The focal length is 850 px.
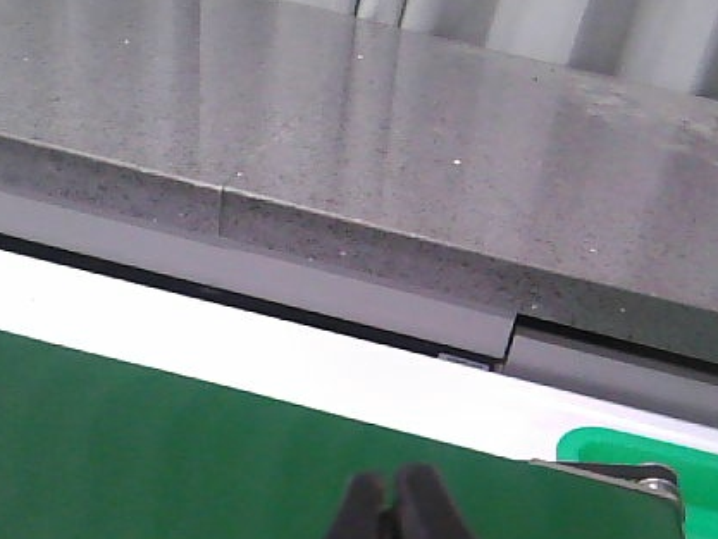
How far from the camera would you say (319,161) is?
0.665 metres

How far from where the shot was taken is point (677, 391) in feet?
1.964

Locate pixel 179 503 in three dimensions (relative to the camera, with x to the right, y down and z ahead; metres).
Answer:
(-0.077, 0.100, 0.364)

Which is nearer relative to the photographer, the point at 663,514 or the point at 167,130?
the point at 663,514

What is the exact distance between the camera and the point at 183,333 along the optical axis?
23.50 inches

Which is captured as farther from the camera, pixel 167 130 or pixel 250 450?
pixel 167 130

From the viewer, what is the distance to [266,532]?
35.7 cm

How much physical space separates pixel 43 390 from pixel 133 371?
0.141ft

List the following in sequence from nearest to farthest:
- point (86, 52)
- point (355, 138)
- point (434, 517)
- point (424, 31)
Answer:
point (434, 517) → point (355, 138) → point (86, 52) → point (424, 31)

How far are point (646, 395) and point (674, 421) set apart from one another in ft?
0.086

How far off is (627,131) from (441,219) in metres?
0.382

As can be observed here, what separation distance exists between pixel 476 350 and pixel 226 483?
283 millimetres

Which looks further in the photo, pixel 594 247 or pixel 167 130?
pixel 167 130

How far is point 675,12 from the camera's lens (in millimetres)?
1061

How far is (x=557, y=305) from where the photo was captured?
579mm

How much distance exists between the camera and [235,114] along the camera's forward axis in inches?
28.47

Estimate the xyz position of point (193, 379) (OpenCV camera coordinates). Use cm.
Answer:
(-8.5, 5.7, 43.7)

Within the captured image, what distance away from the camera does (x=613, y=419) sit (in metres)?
0.591

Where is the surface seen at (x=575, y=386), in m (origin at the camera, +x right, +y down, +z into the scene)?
(0.159, 0.086, 0.615)

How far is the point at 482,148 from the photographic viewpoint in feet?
2.496

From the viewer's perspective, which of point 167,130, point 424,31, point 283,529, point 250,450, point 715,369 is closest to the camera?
point 283,529

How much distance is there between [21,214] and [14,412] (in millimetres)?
279

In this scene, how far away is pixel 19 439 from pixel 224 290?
0.883 feet
